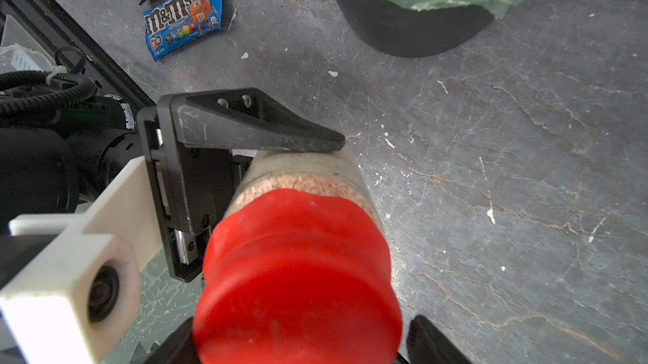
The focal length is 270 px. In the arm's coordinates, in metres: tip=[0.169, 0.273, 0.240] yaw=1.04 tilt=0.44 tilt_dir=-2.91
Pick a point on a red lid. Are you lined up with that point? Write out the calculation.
Red lid: at (296, 312)
Spot straight below the gripper: (308, 330)
Gap right in the picture ≈ 0.002 m
Gap up in the picture ≈ 0.019 m
Picture right, in the arm's axes = (cos(yaw), sin(yaw)) = (cos(1.04), sin(1.04)) = (0.506, 0.862)
Picture up, in the arm's axes = (-sin(yaw), cos(yaw)) = (-0.862, 0.506)
Move = gap right · picture right + gap up · picture up = 0.002 · (0.506, 0.862) + 0.019 · (-0.862, 0.506) = (-0.015, 0.011) m
Goal = tip + move = (0.169, 0.273) + (-0.015, 0.011) = (0.154, 0.284) m
Length of the move = √((-0.015)² + 0.011²) = 0.019 m
Lined up (within 0.02 m)? 0.019 < 0.02, so yes
